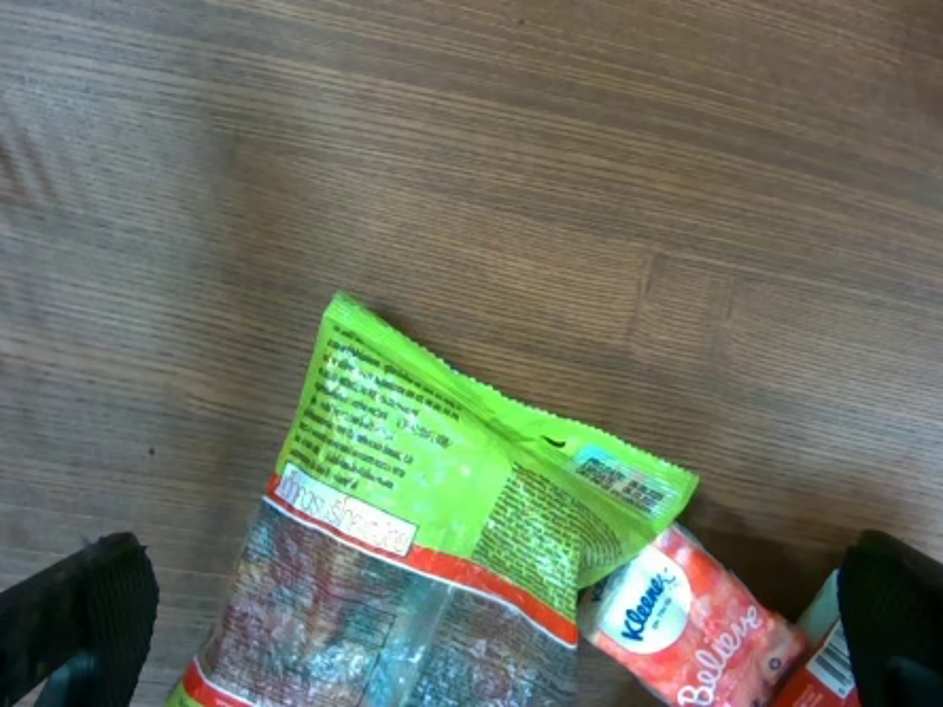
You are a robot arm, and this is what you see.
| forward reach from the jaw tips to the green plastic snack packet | 0.10 m |
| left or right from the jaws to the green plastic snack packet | left |
